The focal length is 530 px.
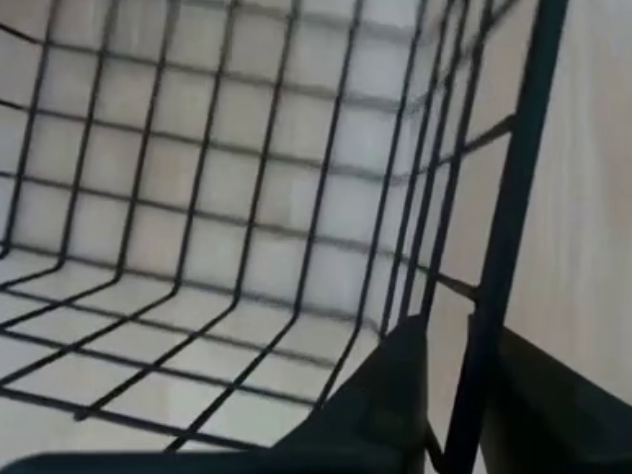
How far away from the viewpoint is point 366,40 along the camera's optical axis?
21.0 cm

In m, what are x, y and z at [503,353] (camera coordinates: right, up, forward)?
(0.030, -0.019, 0.081)

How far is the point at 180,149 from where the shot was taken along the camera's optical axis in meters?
0.22

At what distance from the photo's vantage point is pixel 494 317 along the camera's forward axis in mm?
79

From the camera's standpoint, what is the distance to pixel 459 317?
196 mm

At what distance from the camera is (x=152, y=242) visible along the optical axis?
0.22 m

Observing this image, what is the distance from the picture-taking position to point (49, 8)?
23.8 cm

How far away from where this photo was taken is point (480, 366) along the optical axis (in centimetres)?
8.0

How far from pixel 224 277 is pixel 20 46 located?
0.429 ft

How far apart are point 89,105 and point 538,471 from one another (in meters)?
0.22

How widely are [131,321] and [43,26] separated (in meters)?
0.13

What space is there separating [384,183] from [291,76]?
2.27 inches

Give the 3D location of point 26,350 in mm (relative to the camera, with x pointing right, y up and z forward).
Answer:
(-116, -46, 233)

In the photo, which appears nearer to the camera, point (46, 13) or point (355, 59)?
point (355, 59)

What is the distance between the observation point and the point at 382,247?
0.20m

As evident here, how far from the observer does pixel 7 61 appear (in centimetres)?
24.0

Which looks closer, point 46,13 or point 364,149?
point 364,149

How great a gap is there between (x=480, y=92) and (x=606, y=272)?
8.4 centimetres

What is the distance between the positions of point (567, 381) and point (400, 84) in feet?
0.52

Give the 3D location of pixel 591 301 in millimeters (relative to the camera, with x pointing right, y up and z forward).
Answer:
(104, -24, 187)
